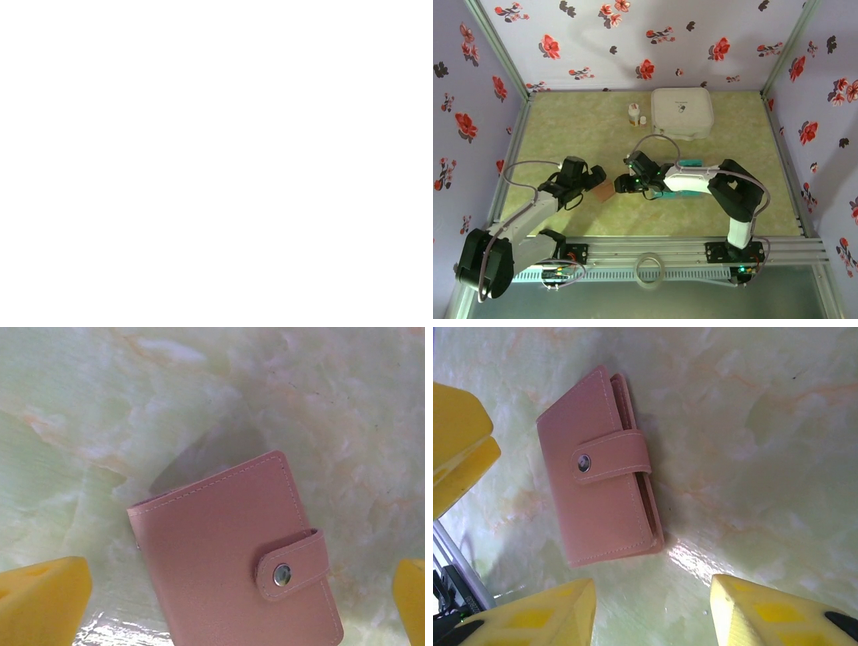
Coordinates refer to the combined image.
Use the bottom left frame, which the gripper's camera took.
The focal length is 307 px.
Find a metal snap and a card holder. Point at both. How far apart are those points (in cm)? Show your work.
Metal snap: pixel (282, 574), depth ≈ 13.7 cm
Card holder: pixel (237, 561), depth ≈ 13.2 cm
Offset across the image ≈ 2.1 cm
Depth offset = 13.7 − 13.2 = 0.5 cm
Distance = √(offset across the image² + depth offset²) = √(2.1² + 0.5²) = 2.2 cm
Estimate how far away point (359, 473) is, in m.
0.19
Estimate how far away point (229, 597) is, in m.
0.13
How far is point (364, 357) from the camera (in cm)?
19.0
